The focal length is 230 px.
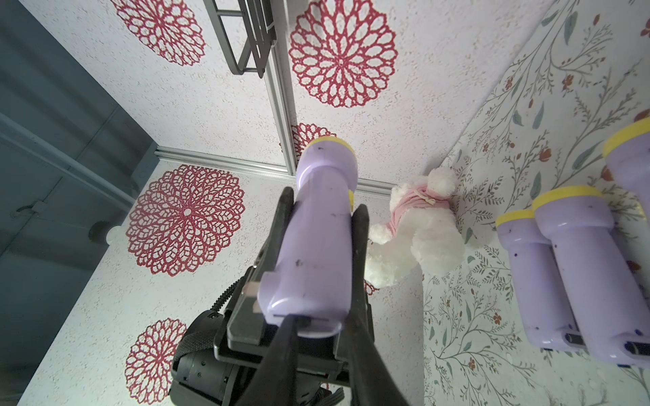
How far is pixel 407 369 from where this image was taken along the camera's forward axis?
562mm

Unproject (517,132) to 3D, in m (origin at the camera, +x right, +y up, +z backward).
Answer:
(0.274, 0.086, -0.318)

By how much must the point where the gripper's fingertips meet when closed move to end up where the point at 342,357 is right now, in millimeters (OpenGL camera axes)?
(11, -30, -28)

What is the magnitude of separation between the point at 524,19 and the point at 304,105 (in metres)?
0.41

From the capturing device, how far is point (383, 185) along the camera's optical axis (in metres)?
0.75

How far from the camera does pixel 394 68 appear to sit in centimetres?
43.5

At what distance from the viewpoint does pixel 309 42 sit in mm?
426

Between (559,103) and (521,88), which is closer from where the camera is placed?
(559,103)

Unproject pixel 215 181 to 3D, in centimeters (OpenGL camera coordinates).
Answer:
(-37.7, 5.8, -80.5)

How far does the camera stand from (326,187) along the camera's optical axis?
0.13 meters

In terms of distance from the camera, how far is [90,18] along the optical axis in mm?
462

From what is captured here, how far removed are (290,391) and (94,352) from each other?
0.84 m

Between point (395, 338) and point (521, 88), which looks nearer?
point (521, 88)

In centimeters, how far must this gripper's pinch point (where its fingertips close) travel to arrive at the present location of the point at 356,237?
4.3

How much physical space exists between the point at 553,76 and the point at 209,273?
808 millimetres

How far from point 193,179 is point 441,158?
80.2 cm

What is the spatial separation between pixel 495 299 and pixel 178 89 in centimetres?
77.0

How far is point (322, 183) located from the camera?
0.427ft

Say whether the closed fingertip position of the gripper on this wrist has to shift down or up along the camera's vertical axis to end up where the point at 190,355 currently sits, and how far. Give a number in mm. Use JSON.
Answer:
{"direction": "down", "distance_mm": 68}

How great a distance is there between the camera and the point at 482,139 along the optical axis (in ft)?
1.32

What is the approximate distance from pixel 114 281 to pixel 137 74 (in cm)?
54.6

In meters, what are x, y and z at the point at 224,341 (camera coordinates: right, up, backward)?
(-0.059, -0.081, -0.138)

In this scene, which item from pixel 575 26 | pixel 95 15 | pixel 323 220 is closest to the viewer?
pixel 323 220

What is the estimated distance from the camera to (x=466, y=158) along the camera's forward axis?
0.45m

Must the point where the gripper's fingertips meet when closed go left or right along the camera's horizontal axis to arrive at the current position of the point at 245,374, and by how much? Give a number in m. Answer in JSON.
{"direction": "left", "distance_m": 0.063}

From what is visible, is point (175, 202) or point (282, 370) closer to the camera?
point (282, 370)

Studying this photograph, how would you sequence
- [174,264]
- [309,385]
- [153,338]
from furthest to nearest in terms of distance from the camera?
[174,264]
[153,338]
[309,385]
